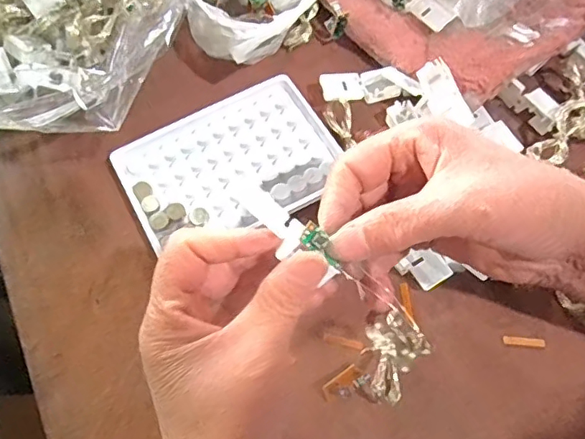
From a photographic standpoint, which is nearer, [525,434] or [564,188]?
[564,188]

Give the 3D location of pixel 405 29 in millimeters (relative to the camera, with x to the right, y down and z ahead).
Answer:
(77, -128, 371)

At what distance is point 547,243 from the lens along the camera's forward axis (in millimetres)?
223

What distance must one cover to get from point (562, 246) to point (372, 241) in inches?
3.05

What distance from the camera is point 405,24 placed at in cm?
37.2

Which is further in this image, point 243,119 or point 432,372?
point 243,119

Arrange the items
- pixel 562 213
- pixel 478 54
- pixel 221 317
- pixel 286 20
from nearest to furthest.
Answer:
pixel 562 213 → pixel 221 317 → pixel 286 20 → pixel 478 54

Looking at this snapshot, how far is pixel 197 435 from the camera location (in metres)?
0.202

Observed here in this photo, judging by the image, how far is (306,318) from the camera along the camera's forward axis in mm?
305

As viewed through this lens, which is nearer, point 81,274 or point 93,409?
point 93,409

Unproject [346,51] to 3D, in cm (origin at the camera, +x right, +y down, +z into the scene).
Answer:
(3.9, -12.2, 39.5)

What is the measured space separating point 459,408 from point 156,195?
0.211 m

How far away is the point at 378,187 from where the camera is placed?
25.2 centimetres

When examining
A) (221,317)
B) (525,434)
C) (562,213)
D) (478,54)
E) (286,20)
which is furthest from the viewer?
(478,54)

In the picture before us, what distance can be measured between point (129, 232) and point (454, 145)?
20.1 centimetres

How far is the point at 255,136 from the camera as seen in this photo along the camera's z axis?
0.352m

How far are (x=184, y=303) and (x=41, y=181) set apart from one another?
0.624ft

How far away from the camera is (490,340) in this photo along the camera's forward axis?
302 mm

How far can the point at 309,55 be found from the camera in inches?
15.47

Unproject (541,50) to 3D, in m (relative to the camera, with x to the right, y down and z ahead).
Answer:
(0.158, -0.107, 0.351)

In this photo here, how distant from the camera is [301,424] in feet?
0.925

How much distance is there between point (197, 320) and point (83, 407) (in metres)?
0.121

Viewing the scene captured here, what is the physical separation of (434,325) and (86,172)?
0.782 feet
